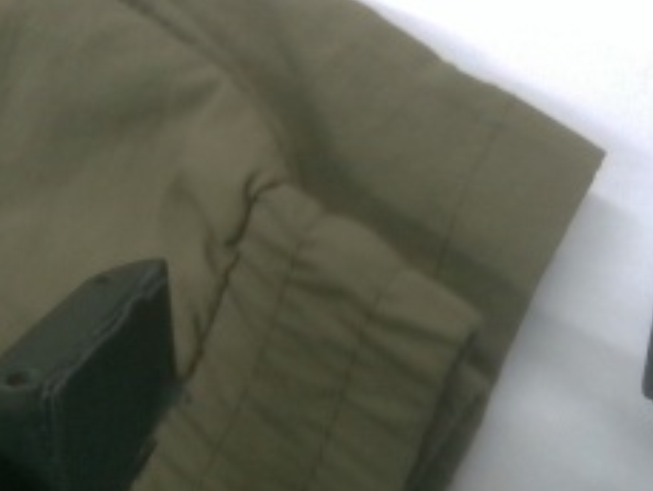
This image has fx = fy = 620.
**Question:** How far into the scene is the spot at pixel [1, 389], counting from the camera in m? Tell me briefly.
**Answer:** 0.063 m, roughly.

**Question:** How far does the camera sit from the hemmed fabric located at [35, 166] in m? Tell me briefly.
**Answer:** I'd say 0.161 m.

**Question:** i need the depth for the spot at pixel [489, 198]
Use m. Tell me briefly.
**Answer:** About 0.108 m.

